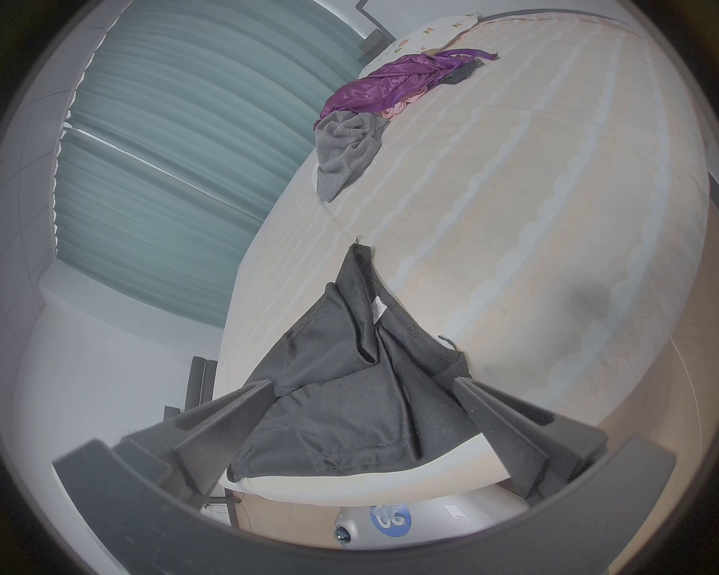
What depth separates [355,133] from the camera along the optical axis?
31.7 centimetres

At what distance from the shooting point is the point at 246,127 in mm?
1027

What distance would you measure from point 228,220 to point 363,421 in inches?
73.59

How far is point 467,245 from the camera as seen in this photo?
0.495 ft

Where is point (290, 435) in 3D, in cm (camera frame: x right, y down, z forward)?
(-9.0, 19.3, 20.8)

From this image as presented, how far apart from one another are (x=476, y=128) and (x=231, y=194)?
1743 millimetres

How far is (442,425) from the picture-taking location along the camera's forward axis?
110 millimetres

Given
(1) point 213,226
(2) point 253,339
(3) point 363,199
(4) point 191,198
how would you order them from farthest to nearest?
(1) point 213,226
(4) point 191,198
(2) point 253,339
(3) point 363,199

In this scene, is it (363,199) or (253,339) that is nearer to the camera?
(363,199)

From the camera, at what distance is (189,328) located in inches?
74.39

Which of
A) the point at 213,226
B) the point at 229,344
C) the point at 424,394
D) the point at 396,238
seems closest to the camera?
the point at 424,394

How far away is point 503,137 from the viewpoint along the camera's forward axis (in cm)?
14.7

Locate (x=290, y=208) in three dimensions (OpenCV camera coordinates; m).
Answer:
(-0.280, -0.320, 0.727)

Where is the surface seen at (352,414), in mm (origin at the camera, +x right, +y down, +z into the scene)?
(-6, 116, 158)

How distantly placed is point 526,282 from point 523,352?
47mm

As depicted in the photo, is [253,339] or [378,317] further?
[253,339]

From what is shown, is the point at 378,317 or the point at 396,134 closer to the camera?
the point at 378,317

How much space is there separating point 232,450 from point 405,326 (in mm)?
148

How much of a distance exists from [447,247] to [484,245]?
34mm

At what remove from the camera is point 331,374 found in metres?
0.20

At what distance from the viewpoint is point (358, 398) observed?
162 millimetres

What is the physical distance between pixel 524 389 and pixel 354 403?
0.14 meters

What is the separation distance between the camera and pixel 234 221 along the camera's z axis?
1.48 metres
